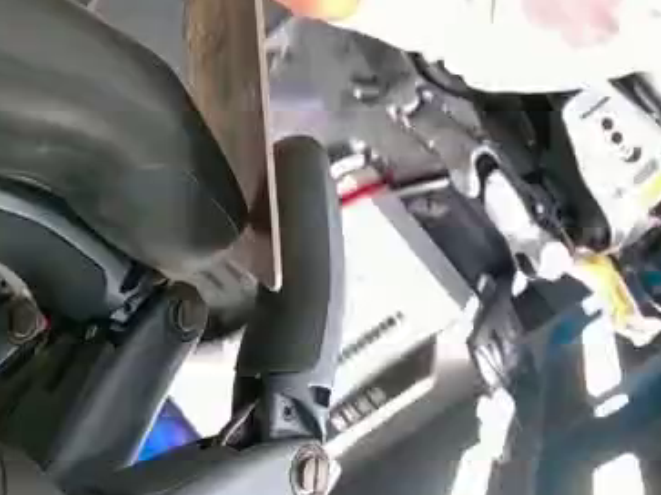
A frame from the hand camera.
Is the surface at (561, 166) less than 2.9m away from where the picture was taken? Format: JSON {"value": true}
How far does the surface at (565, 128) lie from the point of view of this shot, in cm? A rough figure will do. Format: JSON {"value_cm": 207}
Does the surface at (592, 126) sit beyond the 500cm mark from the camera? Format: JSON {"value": false}
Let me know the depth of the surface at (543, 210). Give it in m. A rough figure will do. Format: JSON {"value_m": 2.13}
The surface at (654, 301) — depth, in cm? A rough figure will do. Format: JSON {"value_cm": 220}
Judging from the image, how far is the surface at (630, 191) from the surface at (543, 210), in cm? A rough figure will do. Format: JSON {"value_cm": 21}
